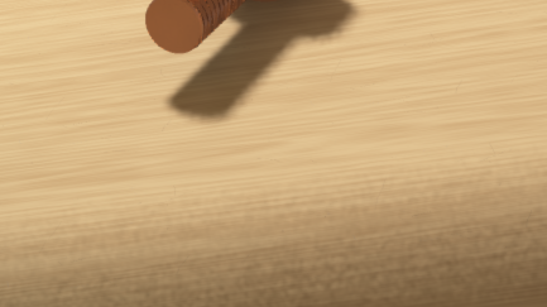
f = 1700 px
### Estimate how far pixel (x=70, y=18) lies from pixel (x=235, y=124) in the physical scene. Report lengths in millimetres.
Approximately 95 mm

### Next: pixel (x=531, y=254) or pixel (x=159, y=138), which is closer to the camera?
Pixel (x=531, y=254)

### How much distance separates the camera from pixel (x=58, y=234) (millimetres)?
Approximately 350 mm

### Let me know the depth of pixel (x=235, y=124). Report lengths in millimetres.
Approximately 391 mm

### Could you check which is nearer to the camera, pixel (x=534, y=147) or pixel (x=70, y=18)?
Pixel (x=534, y=147)

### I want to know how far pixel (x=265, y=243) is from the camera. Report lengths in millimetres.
Approximately 338 mm

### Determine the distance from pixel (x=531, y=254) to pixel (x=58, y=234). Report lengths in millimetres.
Approximately 97 mm

